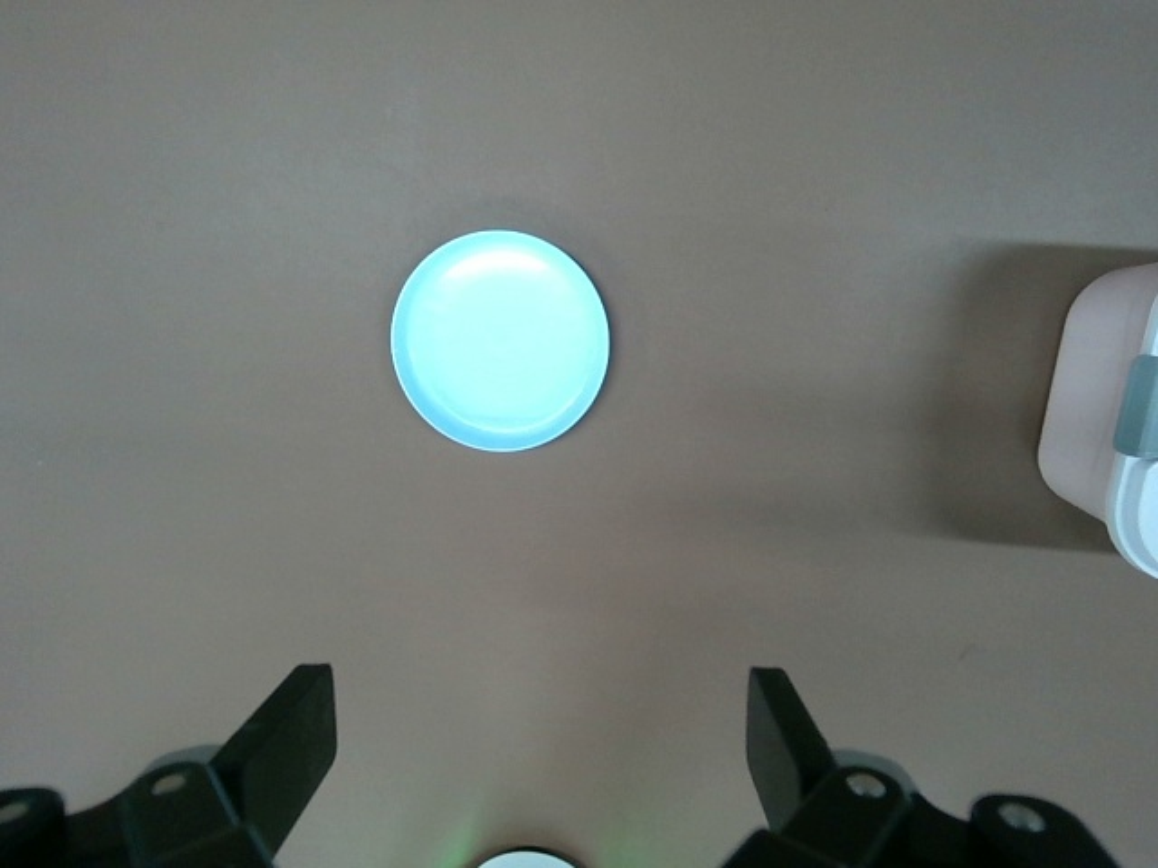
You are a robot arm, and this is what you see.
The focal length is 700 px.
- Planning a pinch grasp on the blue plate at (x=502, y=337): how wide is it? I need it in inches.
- Approximately 7.3 in.
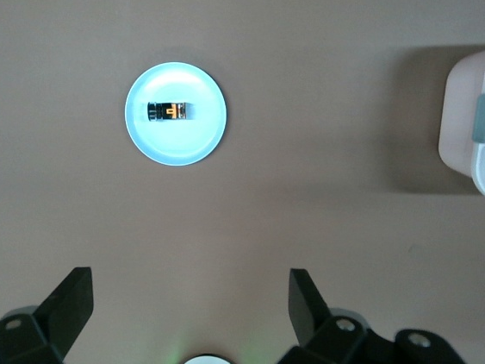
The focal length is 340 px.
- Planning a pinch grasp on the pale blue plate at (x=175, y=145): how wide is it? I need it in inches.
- Approximately 7.3 in.
